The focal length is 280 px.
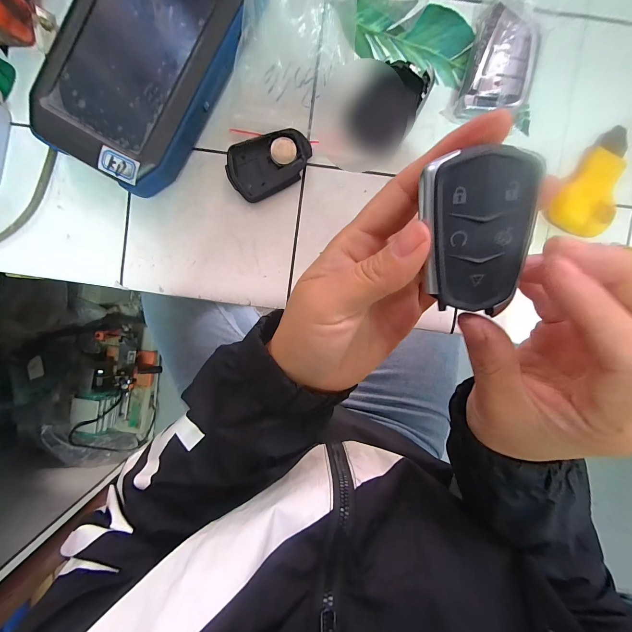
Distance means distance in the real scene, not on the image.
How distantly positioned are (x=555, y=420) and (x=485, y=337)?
49 mm

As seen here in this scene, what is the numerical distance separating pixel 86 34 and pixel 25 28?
4.8cm

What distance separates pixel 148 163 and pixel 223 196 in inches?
1.84

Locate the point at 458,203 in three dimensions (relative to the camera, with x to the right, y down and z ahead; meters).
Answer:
(0.052, -0.041, 0.103)

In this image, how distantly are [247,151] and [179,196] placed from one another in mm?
57

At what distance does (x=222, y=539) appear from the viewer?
15.7cm

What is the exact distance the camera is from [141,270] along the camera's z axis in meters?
0.203

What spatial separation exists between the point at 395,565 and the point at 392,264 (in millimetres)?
186

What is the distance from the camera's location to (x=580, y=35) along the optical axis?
0.625 ft

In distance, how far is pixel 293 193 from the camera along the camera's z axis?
7.88 inches

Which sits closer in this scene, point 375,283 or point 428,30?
point 375,283

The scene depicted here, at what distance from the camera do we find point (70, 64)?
0.173 m

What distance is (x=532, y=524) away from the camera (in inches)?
6.25

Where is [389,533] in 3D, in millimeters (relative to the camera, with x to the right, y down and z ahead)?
(48, 142, 185)

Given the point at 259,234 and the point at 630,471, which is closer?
the point at 259,234

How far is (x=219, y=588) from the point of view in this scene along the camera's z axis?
13.9 cm

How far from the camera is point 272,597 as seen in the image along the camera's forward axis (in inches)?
5.90

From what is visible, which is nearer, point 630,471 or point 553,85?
point 553,85

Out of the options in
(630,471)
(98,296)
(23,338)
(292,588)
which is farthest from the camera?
(630,471)

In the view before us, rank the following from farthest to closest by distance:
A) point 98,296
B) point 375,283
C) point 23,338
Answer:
point 98,296 > point 23,338 > point 375,283

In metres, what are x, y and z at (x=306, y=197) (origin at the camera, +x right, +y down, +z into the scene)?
(-0.007, -0.084, 0.201)

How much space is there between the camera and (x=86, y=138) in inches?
6.77

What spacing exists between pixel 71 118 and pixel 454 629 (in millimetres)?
364
